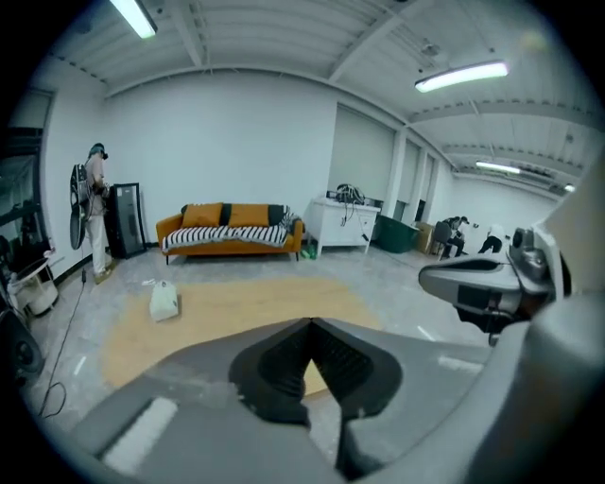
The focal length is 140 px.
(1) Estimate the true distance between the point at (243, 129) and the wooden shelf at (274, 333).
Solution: I don't see any wooden shelf in this image.
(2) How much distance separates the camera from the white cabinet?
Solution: Estimated at 1.97 metres.
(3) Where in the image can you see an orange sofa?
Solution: (236, 250)
